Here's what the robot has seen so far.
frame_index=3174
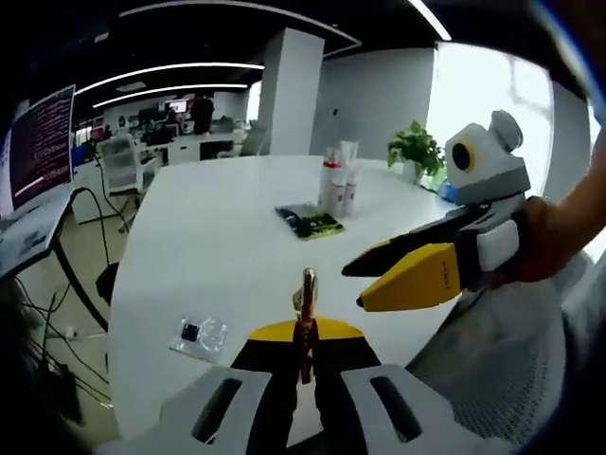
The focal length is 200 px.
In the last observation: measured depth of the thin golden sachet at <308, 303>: 10.4 centimetres
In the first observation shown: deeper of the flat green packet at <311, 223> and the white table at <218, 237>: the flat green packet
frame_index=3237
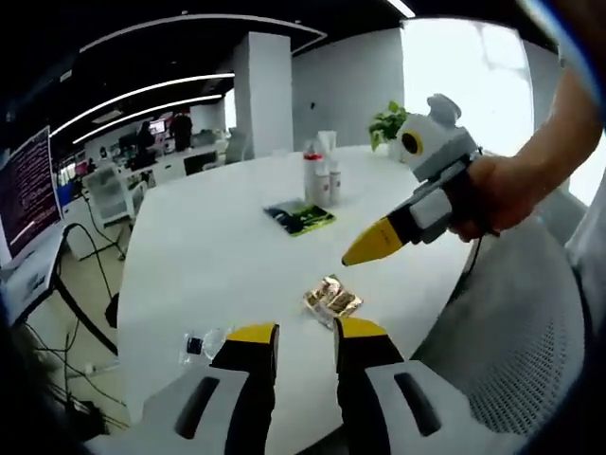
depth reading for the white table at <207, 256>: 33.8 centimetres
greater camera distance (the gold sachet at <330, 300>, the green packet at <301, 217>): the green packet
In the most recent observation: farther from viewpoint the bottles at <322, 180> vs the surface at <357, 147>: the surface at <357, 147>
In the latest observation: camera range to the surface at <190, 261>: 32.4 centimetres
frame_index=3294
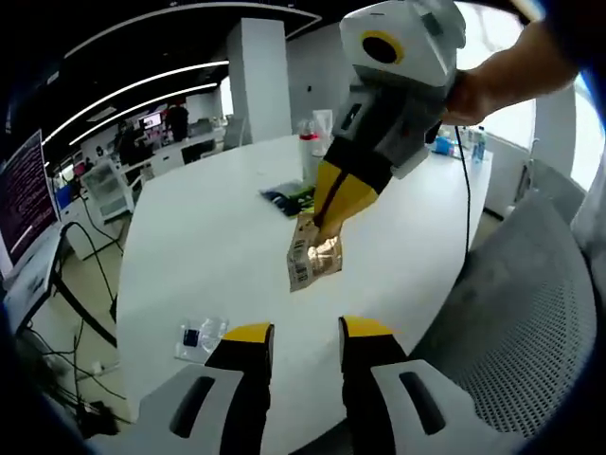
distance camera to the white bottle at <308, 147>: 43.8 centimetres
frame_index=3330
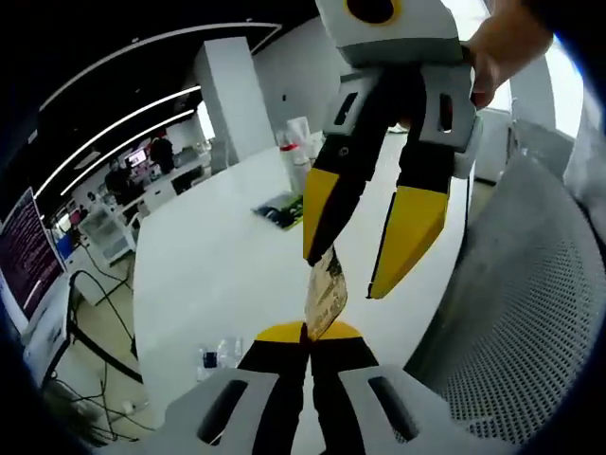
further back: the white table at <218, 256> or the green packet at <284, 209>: the green packet
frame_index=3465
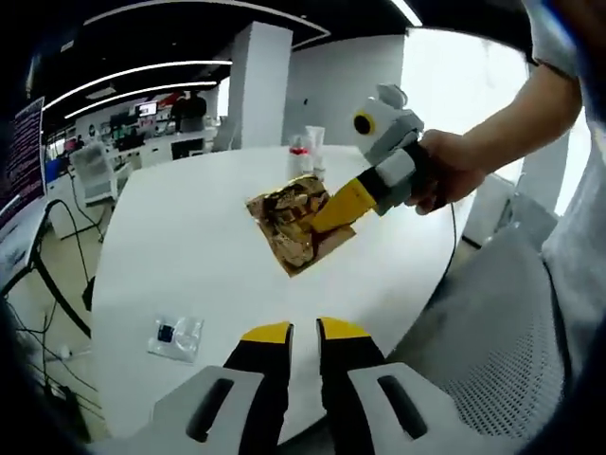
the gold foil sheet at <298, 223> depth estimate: 14.3 centimetres
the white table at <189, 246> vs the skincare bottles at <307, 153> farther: the skincare bottles
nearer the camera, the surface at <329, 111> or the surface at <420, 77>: the surface at <420, 77>
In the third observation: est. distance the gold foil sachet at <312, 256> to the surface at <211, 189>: 51.1 centimetres
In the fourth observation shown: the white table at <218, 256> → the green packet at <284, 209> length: 17.9 centimetres
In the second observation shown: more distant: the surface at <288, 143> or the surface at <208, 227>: the surface at <288, 143>
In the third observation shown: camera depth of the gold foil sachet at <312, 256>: 15.1 centimetres
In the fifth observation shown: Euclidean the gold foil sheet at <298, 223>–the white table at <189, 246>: 26.3 centimetres
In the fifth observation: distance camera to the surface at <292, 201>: 14.6 centimetres
